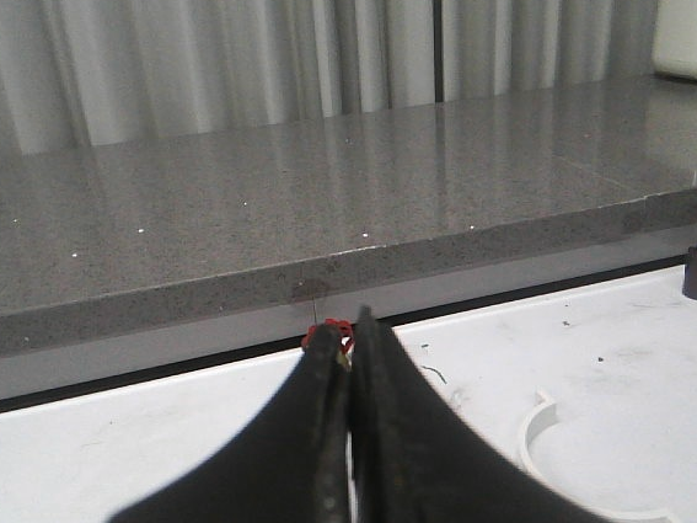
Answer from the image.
i need the depth for the surface at (48, 261)
Use a full sentence. -> From where the picture was taken, the surface at (48, 261) is about 62.7 centimetres away.
Say the depth of the surface at (509, 262). Use a full sentence. -> The camera is separated from the surface at (509, 262) by 65.2 centimetres.
Can you estimate how far the surface at (428, 511) is from the surface at (509, 262)? Use a full sentence. -> Taking depth into account, the surface at (509, 262) and the surface at (428, 511) are 61.2 centimetres apart.
Is the surface at (428, 511) farther from the camera than the surface at (355, 100)? True or false? -> False.
